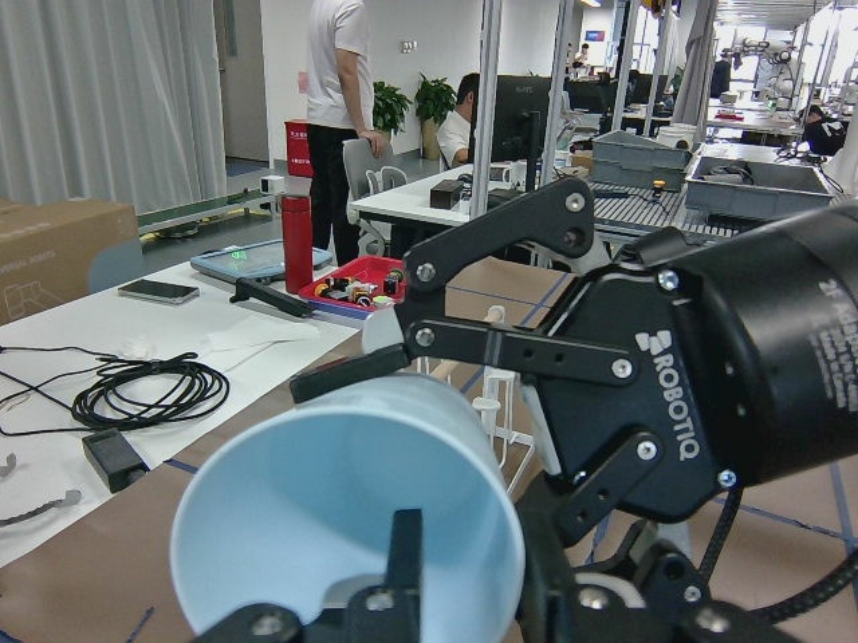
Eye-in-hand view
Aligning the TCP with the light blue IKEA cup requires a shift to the left.
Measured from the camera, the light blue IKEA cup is 7.3 inches away.
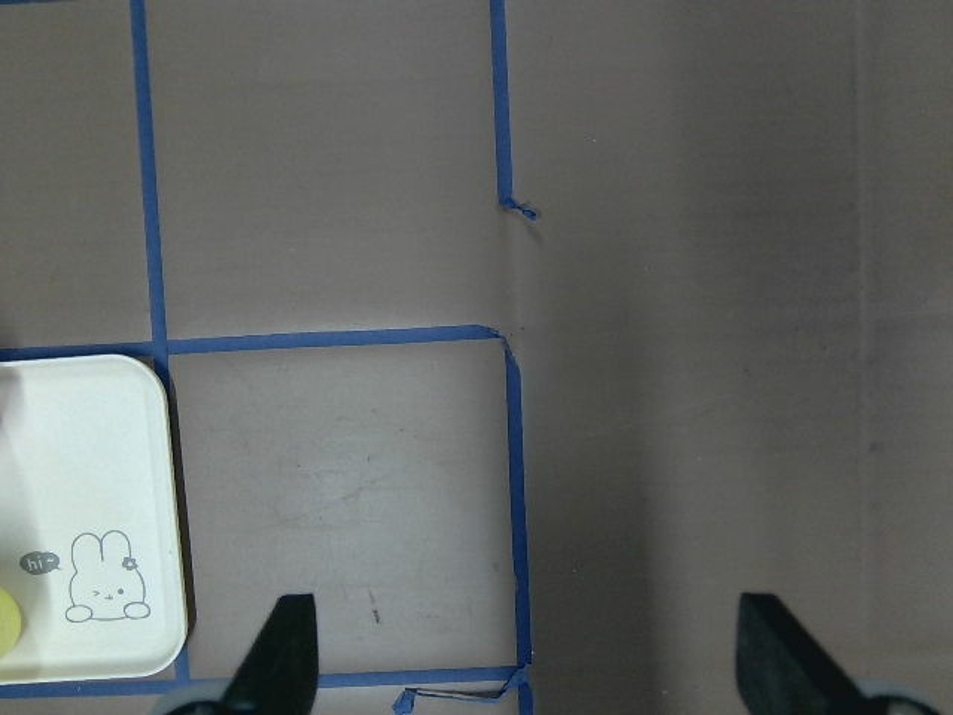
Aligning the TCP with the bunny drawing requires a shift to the left.
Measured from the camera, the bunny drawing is 18.9 inches away.
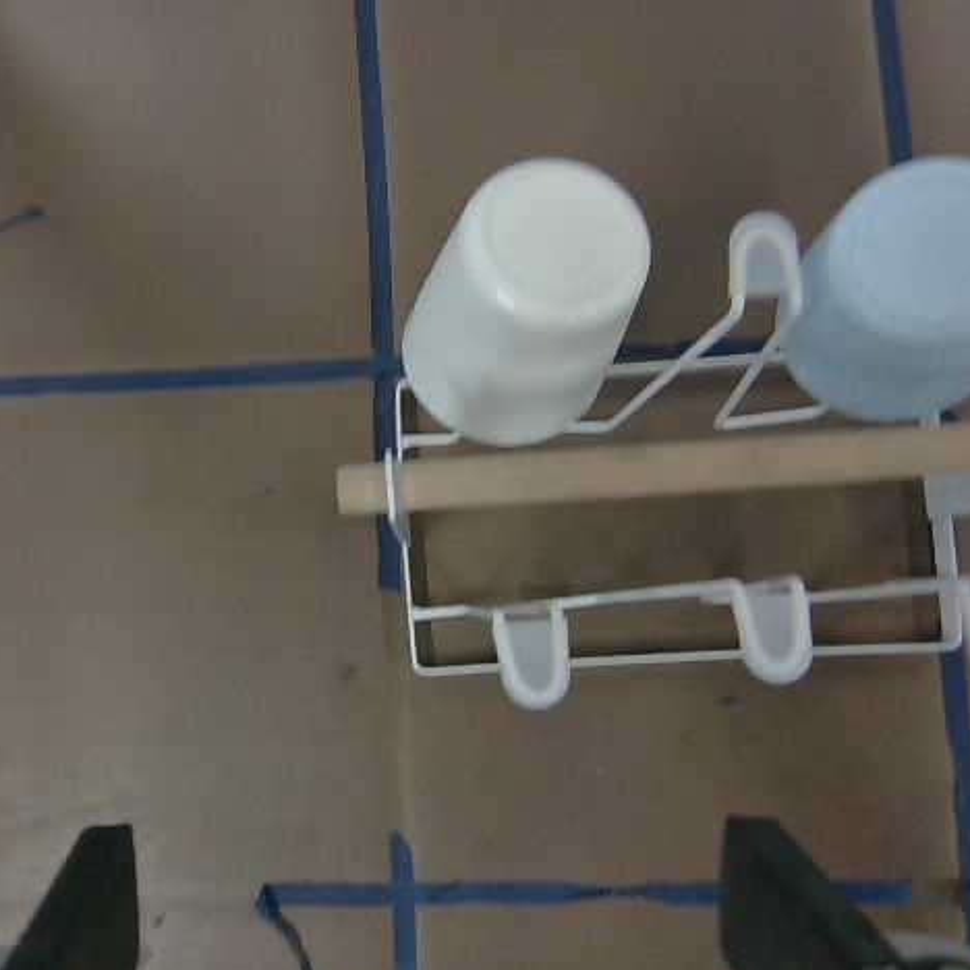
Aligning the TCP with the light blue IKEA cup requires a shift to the right.
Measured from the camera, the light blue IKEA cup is 10.9 inches away.
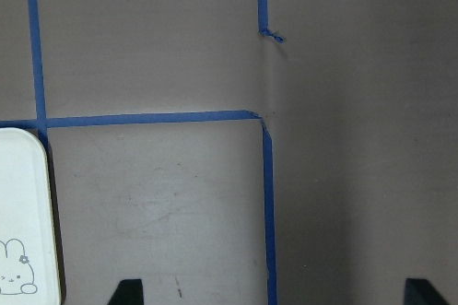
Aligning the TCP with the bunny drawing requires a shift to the left.
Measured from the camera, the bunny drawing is 18.5 inches away.
